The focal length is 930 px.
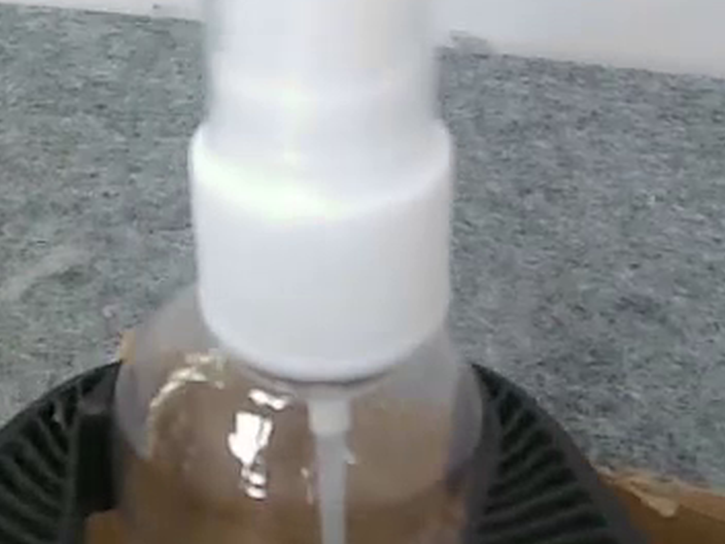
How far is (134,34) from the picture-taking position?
0.986 feet

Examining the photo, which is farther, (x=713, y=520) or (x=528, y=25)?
(x=528, y=25)

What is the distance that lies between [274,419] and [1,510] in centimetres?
2.9

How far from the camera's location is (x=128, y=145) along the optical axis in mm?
265

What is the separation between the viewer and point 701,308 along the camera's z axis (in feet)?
0.794

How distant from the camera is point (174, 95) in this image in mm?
281

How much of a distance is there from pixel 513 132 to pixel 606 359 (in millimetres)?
81

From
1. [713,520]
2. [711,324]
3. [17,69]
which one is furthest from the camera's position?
[17,69]

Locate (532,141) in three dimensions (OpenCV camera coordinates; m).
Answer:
(0.050, -0.039, 0.278)

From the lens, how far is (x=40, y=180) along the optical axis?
25.3cm

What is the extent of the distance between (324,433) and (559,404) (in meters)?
0.129

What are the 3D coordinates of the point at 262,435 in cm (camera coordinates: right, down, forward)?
(-1.1, 1.8, 10.1)

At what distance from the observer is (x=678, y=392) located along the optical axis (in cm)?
22.5

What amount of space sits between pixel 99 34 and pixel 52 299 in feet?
0.375

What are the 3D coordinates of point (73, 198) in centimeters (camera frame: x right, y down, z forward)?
(-8.0, -2.0, 24.9)

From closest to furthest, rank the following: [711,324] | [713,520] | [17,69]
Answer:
[713,520] < [711,324] < [17,69]

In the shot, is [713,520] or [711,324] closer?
[713,520]

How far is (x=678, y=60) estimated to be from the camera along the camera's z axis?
0.302 meters

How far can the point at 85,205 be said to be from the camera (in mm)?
248

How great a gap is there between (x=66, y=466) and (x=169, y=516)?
14 millimetres

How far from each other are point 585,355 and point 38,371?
0.129m

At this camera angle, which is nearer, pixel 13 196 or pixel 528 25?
pixel 13 196

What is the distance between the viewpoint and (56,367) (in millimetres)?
213
